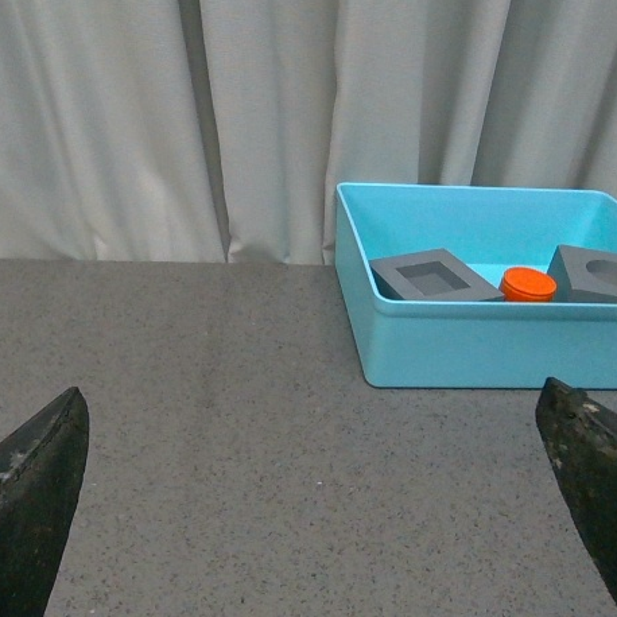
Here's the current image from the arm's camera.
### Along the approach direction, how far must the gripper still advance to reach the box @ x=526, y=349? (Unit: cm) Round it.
That'd be 29 centimeters.

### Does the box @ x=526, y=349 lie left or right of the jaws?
That's right.

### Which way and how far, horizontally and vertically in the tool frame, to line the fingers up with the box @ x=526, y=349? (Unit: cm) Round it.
It's 22 centimeters right and 19 centimeters down.

